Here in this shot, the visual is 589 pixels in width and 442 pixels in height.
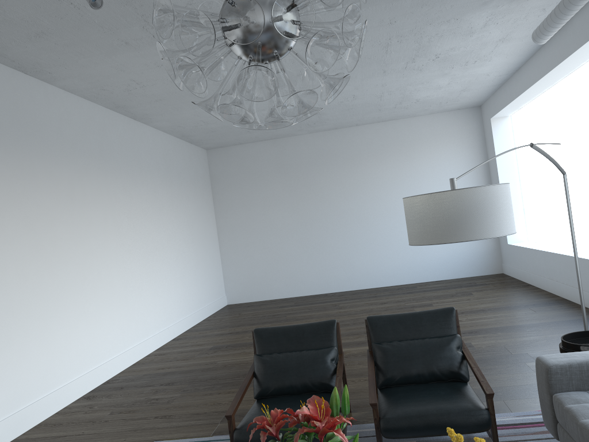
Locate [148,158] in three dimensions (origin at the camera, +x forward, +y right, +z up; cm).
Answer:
(757, -217, 93)

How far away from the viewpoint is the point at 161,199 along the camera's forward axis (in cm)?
787

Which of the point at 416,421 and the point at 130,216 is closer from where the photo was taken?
the point at 416,421

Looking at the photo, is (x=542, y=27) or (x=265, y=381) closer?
(x=265, y=381)

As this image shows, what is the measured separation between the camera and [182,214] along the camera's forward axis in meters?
8.65

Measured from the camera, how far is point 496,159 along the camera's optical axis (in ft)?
30.2

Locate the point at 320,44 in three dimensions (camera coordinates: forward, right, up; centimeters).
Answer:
(118, 6, 41)

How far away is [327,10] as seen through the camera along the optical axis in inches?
54.8

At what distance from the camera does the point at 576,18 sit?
5345mm

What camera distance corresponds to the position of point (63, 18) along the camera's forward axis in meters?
3.91

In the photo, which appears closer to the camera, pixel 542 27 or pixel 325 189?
pixel 542 27

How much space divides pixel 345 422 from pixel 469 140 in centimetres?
927

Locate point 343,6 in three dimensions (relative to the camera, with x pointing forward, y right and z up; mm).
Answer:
(1396, 133, 588)

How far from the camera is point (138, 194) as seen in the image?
708cm

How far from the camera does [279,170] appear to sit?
10.3 meters

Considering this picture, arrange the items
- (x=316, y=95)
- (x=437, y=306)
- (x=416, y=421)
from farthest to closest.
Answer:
1. (x=437, y=306)
2. (x=416, y=421)
3. (x=316, y=95)

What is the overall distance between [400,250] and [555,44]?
16.2ft

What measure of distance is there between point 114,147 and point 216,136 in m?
2.88

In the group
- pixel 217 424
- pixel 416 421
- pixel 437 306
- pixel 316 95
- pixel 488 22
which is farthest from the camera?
pixel 437 306

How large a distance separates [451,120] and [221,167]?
4676 millimetres

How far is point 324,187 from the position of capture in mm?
10219

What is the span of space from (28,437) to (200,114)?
4760 mm

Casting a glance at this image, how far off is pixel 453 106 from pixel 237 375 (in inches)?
263
